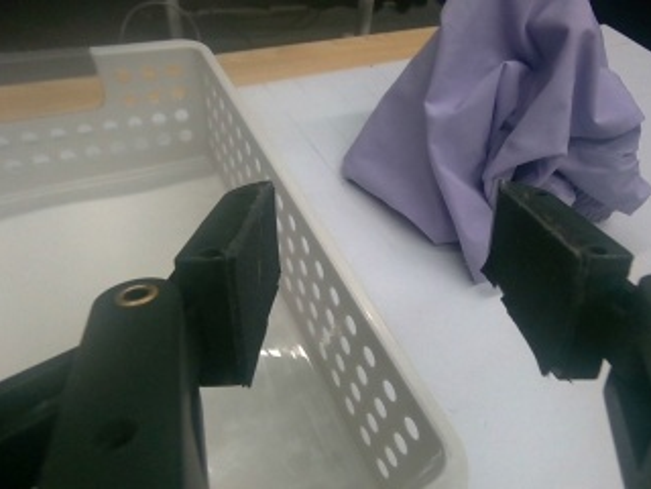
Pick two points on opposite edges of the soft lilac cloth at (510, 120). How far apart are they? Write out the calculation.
True size ≈ 18.1 cm
Endpoints: (363, 187), (614, 73)
Size in the image = sqrt((614 - 363)^2 + (187 - 73)^2) = 276 px
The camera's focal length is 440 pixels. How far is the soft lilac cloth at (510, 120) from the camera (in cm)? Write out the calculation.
Distance from the camera = focal length * true size / size in the image = 440 * 18.1 / 276 = 28.9 cm
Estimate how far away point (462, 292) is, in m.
0.282
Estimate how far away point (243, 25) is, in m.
1.863
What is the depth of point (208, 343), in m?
0.080
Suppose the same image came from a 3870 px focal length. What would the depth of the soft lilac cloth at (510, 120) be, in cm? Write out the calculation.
Distance from the camera = focal length * true size / size in the image = 3870 * 18.1 / 276 = 253.8 cm
